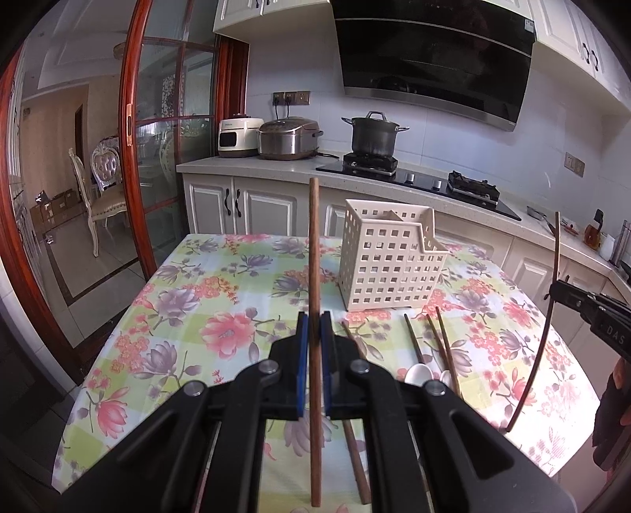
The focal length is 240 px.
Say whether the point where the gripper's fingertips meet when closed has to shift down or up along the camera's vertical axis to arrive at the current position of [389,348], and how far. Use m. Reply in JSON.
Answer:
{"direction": "down", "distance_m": 0.083}

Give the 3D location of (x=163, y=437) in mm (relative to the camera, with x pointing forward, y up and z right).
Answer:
(42, -48, -41)

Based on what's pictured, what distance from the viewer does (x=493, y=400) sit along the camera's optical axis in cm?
20.9

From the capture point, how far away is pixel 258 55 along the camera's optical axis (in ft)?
3.82

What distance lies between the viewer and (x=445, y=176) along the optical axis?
3.548 ft

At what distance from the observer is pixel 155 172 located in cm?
110.8

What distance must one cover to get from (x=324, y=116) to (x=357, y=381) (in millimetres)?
1456

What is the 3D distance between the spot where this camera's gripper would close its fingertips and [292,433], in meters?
0.15

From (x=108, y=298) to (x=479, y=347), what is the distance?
202.2 cm

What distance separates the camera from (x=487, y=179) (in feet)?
3.32

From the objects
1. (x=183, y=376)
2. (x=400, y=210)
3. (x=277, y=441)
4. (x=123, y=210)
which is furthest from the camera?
(x=123, y=210)

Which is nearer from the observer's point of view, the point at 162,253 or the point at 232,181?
the point at 232,181

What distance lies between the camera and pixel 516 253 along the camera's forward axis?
62.8cm

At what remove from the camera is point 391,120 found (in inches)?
43.35

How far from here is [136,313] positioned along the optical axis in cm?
30.4

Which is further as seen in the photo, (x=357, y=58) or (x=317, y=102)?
(x=317, y=102)

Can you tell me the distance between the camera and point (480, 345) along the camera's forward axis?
0.971 feet

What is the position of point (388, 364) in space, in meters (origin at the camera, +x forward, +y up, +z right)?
(0.274, -0.131, 0.092)

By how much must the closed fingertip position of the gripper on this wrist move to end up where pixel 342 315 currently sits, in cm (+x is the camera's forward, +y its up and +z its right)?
(22.0, -4.7, 4.1)

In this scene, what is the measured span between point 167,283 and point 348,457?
391mm

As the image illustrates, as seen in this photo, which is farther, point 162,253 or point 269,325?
point 162,253

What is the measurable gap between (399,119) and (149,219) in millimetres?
1502

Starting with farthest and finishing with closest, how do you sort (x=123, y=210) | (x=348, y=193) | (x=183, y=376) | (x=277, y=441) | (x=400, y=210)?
(x=123, y=210) → (x=348, y=193) → (x=400, y=210) → (x=183, y=376) → (x=277, y=441)

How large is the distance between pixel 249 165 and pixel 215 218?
0.34m

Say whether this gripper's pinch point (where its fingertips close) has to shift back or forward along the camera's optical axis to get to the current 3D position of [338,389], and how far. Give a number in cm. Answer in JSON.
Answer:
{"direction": "back", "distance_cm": 6.4}

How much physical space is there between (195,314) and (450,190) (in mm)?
914

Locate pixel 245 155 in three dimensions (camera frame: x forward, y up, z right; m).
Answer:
(1.192, 0.566, -0.375)
